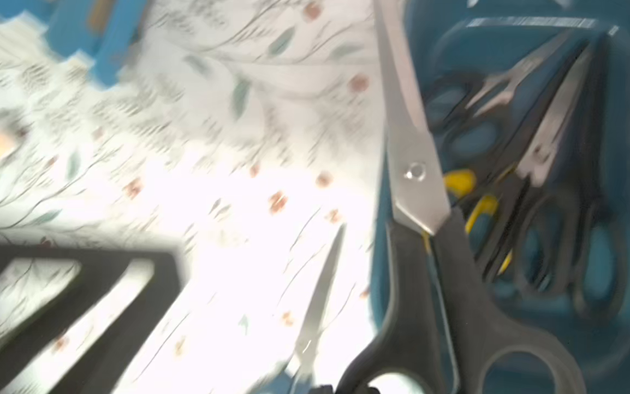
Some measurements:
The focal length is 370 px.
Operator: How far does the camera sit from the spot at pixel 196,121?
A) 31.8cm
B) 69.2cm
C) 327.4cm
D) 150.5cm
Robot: A
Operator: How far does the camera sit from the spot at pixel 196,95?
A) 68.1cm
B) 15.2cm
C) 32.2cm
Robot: C
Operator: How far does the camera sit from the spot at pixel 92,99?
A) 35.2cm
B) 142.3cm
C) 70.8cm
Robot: A
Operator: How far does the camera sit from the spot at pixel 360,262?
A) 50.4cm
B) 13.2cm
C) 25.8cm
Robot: C
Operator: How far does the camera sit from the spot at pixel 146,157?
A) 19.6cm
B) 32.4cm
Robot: B
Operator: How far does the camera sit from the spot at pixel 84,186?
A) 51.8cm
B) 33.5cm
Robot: B
